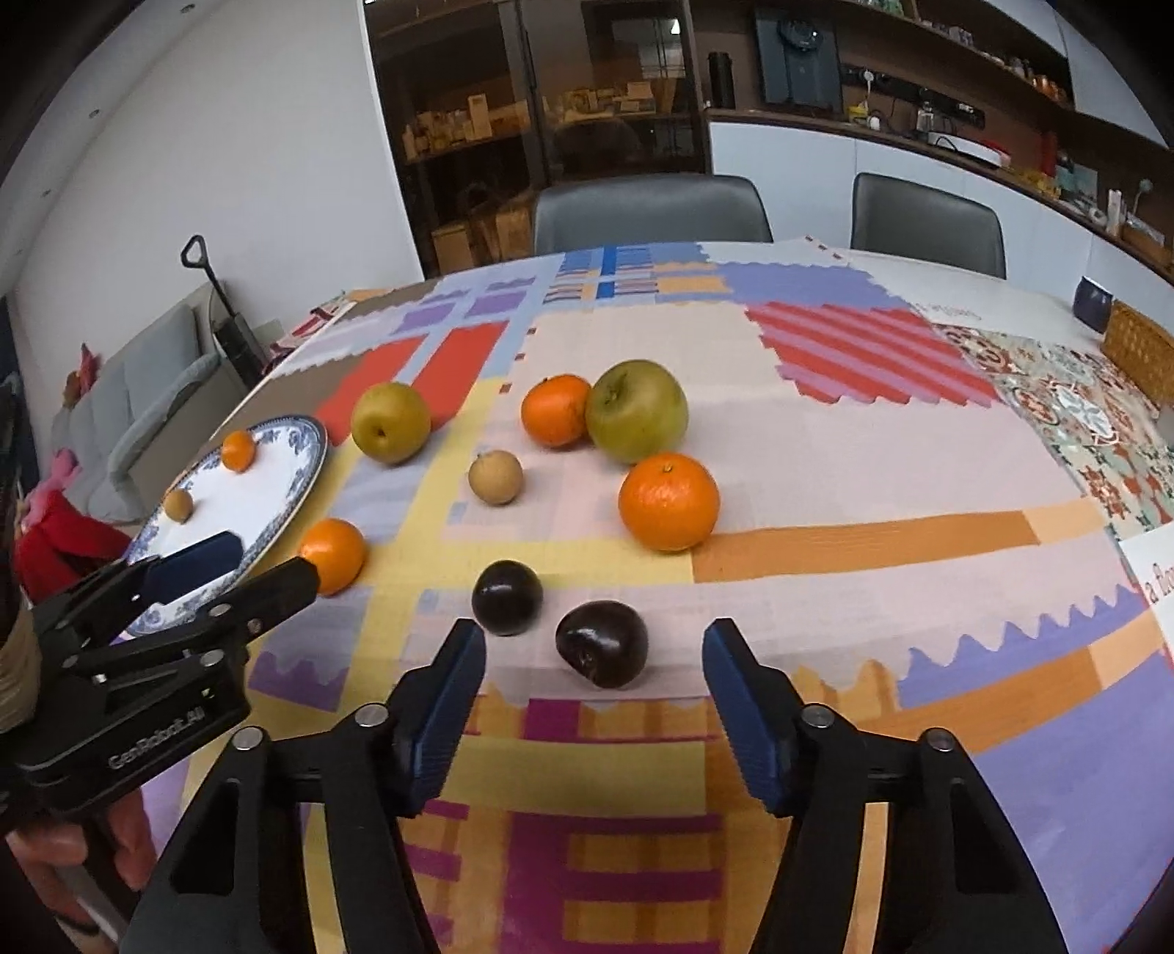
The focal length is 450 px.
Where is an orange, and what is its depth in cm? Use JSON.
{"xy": [556, 409], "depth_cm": 22.2}
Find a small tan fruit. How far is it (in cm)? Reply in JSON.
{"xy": [496, 477], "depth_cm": 20.5}
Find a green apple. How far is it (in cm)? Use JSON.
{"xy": [637, 411], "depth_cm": 19.6}
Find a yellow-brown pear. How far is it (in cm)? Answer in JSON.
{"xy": [389, 422], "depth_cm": 23.1}
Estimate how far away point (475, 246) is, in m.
1.195
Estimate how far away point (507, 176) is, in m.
1.057
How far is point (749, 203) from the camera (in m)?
0.569
